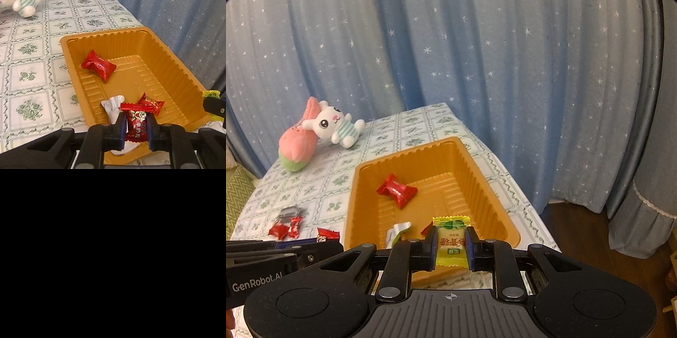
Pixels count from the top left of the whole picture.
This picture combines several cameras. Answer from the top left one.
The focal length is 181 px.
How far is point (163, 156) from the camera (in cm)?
27.3
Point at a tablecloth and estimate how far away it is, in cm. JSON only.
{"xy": [29, 56], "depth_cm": 36.1}
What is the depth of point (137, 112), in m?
0.148
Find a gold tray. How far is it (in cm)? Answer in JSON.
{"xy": [191, 75], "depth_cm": 33.4}
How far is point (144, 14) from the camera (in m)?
0.915
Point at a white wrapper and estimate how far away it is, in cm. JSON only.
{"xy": [113, 107], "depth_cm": 29.7}
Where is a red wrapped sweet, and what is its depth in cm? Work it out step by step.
Position in the image: (99, 65)
Edges: (86, 58), (111, 74)
Size in the image = √((111 − 86)² + (74 − 58)²) = 30 px
Real size ≈ 6.1 cm
Distance from the camera = focal length × real size / size in the image = 181 × 6.1 / 30 = 36.8 cm
